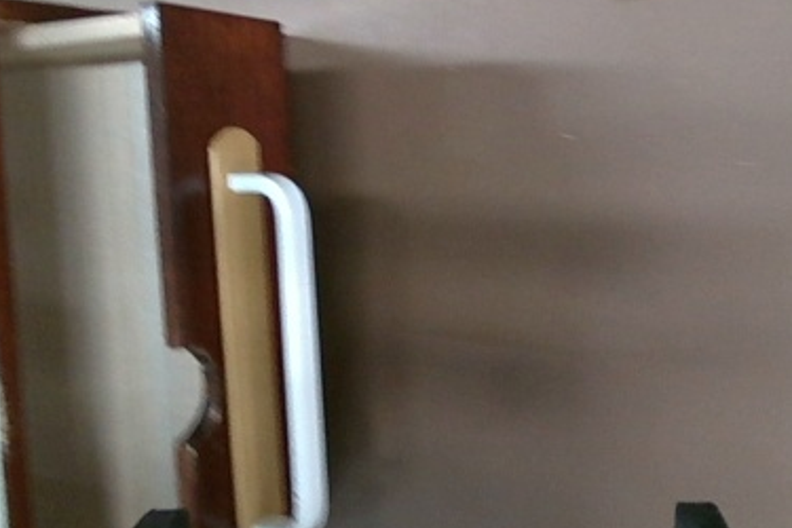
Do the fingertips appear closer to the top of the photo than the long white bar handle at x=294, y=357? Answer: No.
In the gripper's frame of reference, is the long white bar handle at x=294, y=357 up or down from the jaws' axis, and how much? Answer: In the gripper's frame, the vertical correction needed to align with the long white bar handle at x=294, y=357 is 1.8 in down.
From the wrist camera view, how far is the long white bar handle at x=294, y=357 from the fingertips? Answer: Around 8.7 in to the long white bar handle at x=294, y=357.
